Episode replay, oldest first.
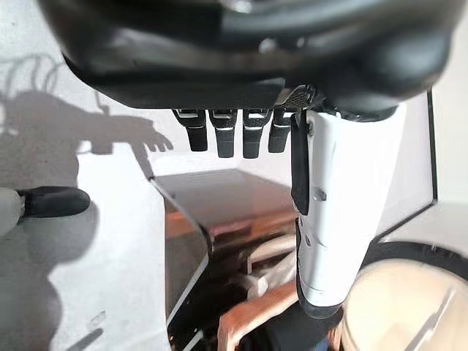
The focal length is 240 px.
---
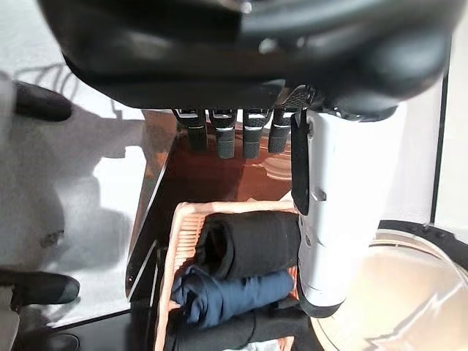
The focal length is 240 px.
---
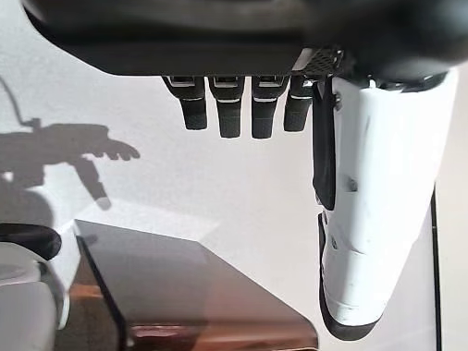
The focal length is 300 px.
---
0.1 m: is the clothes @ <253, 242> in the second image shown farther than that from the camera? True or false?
true

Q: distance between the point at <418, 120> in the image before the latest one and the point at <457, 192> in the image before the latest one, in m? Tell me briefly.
The distance is about 0.397 m.

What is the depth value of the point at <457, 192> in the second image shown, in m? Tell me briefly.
Roughly 1.099 m.

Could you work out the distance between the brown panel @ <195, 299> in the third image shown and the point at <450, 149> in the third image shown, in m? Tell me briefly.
Roughly 1.332 m in a straight line.

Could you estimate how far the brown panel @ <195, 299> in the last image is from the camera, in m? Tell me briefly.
About 0.319 m from the camera.

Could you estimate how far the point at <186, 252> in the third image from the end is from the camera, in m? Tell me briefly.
It's 0.554 m away.

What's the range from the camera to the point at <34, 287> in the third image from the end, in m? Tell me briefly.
Roughly 0.430 m.

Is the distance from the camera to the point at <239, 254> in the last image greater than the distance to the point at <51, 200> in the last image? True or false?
true

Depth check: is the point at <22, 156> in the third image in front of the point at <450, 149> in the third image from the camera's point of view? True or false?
true

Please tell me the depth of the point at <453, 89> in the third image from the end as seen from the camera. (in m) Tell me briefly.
1.087 m.

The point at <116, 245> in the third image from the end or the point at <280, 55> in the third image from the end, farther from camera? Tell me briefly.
It would be the point at <116, 245> in the third image from the end.

